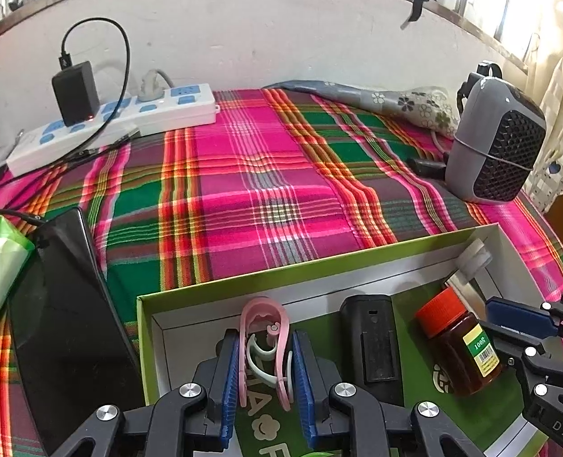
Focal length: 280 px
camera to point 52,126 distance pls
I need it in cm. Number only.
Answer:
23.0
Now determine: point 428,408 or point 219,272, which is farther from the camera?
Answer:
point 219,272
If I'm looking through this camera, how far away is point 384,111? I need it in cm. Number only.
Answer:
34.1
Given 20 cm, is point 241,396 nearer the camera than that? Reply YES or NO.
Answer:
YES
Please determine how far apart point 428,408 and point 52,126 are. I need it in cm. Number only.
Answer:
40.2
From the camera's point of view, which is nearer: point 323,51 or point 146,364?
Answer:
point 146,364
Checking: how far is point 241,396 from point 323,51? I need it in cm. Number only.
Answer:
43.3
